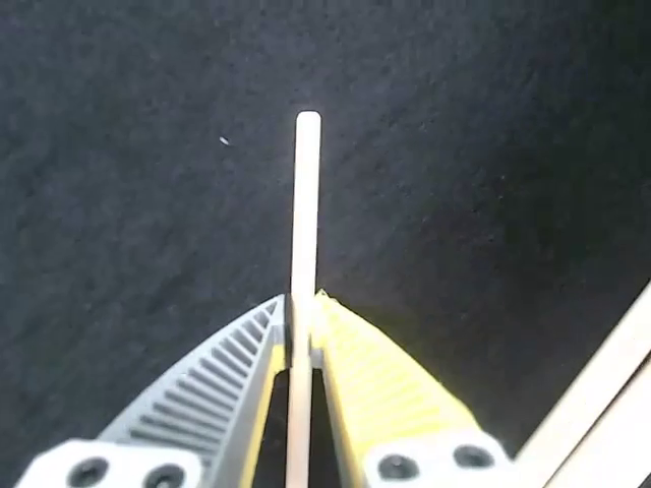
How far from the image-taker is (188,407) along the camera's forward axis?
88mm

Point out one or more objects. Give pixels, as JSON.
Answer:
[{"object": "single chopstick", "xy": [302, 224]}]

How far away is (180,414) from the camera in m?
0.09

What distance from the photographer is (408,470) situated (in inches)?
2.93

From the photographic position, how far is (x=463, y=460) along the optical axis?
7.7 cm

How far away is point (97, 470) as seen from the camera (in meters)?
0.07

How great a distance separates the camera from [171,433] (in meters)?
0.08
